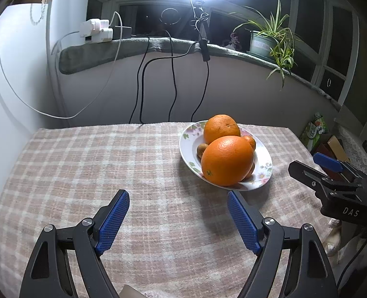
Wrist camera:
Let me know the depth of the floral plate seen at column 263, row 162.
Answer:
About 0.253 meters.
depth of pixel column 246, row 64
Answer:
About 0.402 meters.
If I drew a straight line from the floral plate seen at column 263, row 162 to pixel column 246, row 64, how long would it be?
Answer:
About 0.343 meters.
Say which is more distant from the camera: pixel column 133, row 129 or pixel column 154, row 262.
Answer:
Pixel column 133, row 129.
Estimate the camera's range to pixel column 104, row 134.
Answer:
About 0.288 meters.
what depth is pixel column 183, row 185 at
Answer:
About 0.225 meters.
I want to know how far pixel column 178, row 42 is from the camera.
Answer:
About 0.335 meters.
